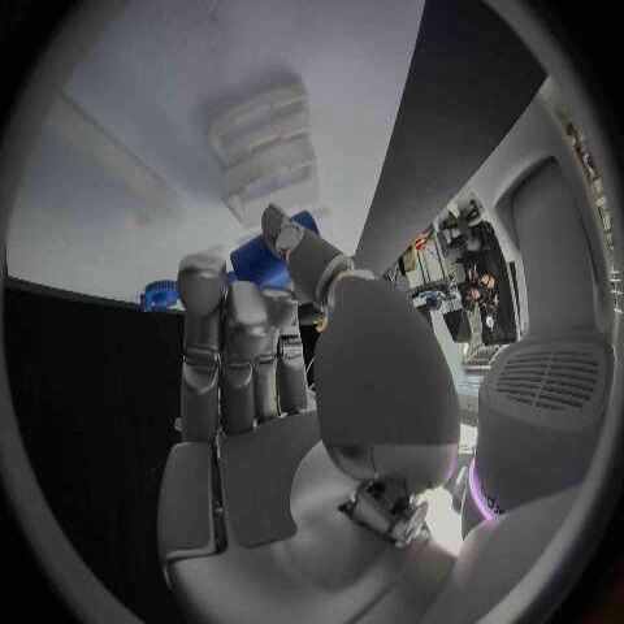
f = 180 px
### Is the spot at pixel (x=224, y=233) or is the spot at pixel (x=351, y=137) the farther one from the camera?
The spot at pixel (x=224, y=233)

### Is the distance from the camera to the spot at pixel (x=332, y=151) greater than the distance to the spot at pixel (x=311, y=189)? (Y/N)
N

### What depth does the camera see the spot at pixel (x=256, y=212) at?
14.6 cm

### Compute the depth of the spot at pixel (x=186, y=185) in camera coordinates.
9.4 cm

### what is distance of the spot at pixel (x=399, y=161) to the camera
12.7 cm

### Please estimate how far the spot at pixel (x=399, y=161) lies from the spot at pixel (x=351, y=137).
6.4 cm

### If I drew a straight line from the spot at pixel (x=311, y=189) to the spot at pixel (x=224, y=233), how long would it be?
9.4 cm

